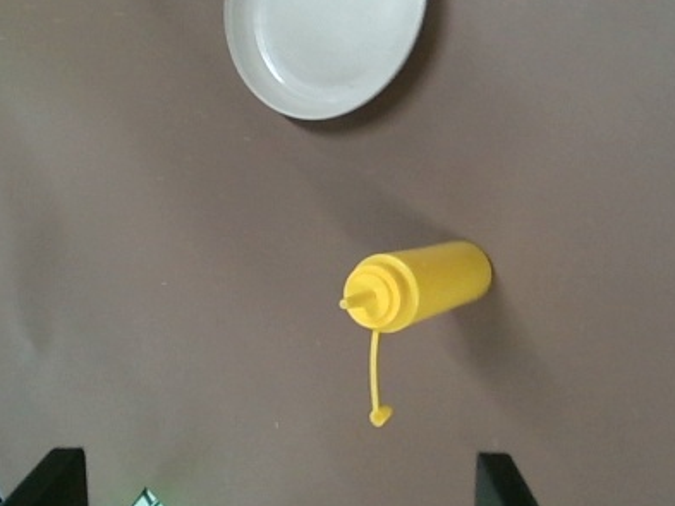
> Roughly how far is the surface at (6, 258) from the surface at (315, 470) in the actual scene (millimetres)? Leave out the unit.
512
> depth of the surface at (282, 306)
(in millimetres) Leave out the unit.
617
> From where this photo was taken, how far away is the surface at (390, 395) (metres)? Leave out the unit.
0.56
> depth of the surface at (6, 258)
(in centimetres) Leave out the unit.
85
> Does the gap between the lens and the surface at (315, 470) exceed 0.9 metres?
No
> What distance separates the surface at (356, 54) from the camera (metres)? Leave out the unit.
0.54
